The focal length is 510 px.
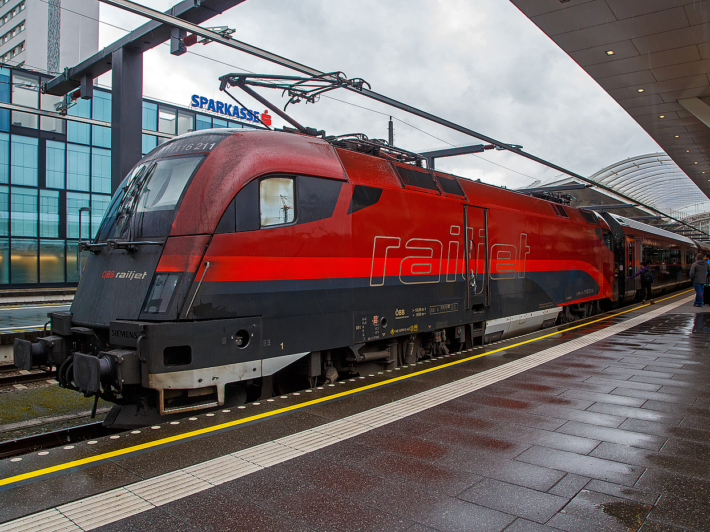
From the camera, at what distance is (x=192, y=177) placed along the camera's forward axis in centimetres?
551

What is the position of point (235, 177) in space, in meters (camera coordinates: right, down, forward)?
(-1.26, -0.93, 5.41)

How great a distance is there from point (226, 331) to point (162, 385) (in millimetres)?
774

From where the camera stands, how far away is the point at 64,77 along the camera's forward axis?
11.2 metres

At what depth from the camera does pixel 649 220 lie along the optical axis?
5444cm

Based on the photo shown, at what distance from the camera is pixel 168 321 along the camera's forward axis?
4.98 m

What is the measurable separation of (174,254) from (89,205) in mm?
25005

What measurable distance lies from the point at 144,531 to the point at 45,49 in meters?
66.0

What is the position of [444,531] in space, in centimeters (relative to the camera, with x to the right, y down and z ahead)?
(53, 159, 307)

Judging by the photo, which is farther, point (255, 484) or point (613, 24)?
point (613, 24)

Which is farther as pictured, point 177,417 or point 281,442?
point 177,417

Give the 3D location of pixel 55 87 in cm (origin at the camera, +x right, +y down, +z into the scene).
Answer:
(-666, -398, 1147)

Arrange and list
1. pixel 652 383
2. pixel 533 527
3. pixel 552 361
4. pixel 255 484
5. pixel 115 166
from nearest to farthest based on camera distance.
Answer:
pixel 533 527 → pixel 255 484 → pixel 652 383 → pixel 552 361 → pixel 115 166

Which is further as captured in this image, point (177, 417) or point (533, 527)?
point (177, 417)

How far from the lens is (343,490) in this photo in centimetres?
361

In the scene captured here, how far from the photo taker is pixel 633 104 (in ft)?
49.9

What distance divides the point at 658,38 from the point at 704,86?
3.99m

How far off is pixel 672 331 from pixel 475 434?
9.11m

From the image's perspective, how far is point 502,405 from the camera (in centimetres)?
565

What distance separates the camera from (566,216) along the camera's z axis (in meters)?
13.1

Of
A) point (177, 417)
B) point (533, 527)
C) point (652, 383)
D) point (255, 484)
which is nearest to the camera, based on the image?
point (533, 527)

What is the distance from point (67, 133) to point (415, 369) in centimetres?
2545

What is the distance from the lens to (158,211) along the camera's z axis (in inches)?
221
